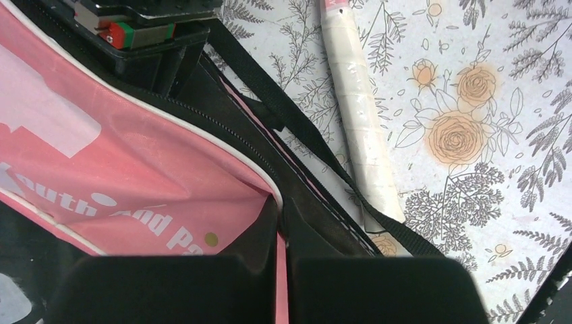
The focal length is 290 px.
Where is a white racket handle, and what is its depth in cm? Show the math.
Position in the image: (357, 128)
Opposite edges: (341, 116), (375, 107)
Size in pixels = sqrt((375 - 341)**2 + (116 - 107)**2) = 35 px
Actual size ~ 2.6 cm
Distance = focal length * actual size / size in pixels = 290 * 2.6 / 35 = 21.5 cm
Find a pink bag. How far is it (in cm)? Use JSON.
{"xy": [135, 169], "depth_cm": 15.5}
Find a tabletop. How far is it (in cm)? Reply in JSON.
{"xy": [472, 81], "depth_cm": 21.5}
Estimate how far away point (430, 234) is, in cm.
22.6
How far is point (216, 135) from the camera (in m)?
0.141
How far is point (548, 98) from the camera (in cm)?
20.9
